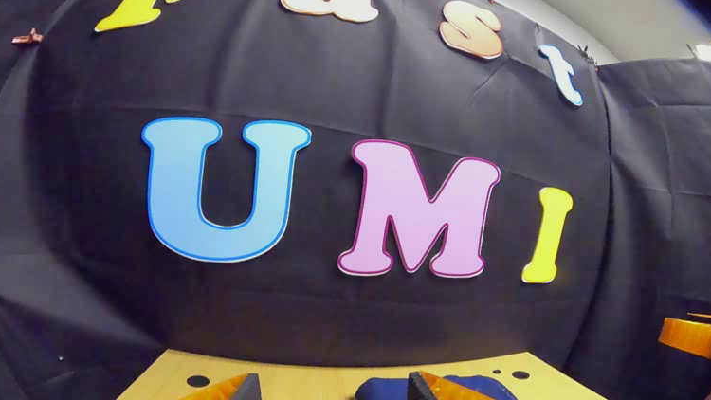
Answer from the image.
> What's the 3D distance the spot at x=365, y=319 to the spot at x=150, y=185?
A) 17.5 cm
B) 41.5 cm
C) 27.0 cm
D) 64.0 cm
D
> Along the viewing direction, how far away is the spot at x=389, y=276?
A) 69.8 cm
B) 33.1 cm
A
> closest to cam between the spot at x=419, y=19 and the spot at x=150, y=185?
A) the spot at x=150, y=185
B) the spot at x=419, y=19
A
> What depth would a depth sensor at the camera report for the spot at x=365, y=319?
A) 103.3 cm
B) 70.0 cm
B
